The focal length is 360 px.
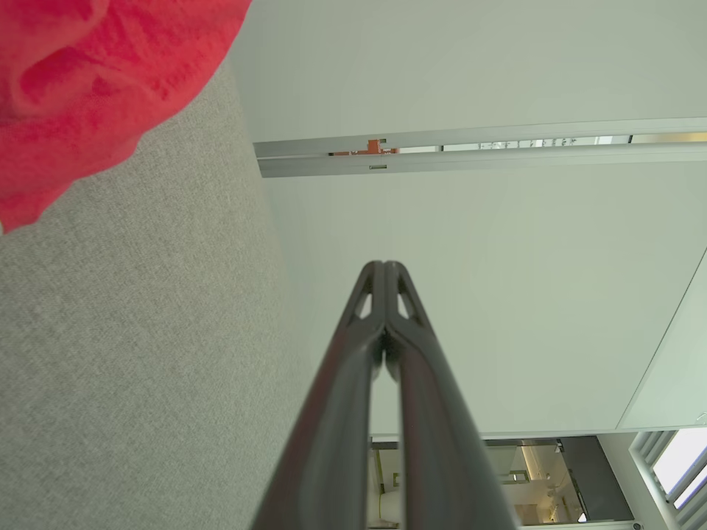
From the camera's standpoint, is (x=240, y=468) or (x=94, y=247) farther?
(x=240, y=468)

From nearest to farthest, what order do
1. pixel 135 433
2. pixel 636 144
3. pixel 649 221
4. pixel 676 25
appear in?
1. pixel 135 433
2. pixel 676 25
3. pixel 636 144
4. pixel 649 221

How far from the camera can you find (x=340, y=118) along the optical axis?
67.4 centimetres

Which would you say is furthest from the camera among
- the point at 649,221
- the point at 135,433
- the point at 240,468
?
the point at 649,221

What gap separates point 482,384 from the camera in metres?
1.057

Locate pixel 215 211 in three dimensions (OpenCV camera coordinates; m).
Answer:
(-0.112, -0.044, 0.297)

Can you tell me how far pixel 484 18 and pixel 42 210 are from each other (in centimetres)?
66.5

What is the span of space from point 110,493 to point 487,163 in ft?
2.349

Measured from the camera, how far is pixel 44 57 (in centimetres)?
10.4

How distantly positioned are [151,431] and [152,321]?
66 mm

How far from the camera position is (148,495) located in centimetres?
22.0

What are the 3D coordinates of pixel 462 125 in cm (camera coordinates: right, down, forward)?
(20.7, -26.5, 66.0)

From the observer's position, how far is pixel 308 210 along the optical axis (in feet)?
2.582

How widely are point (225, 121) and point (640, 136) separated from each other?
2.424 ft

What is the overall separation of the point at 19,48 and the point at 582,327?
1084 mm

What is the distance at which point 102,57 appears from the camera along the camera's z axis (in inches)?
5.05

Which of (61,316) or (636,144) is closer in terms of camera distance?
(61,316)

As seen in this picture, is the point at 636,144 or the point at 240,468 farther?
the point at 636,144

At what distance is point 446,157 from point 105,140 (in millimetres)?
649

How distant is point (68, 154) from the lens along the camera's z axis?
124 mm

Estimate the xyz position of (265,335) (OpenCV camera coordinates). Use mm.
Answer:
(-94, 75, 396)

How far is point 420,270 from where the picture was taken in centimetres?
84.3

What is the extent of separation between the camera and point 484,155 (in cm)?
68.6
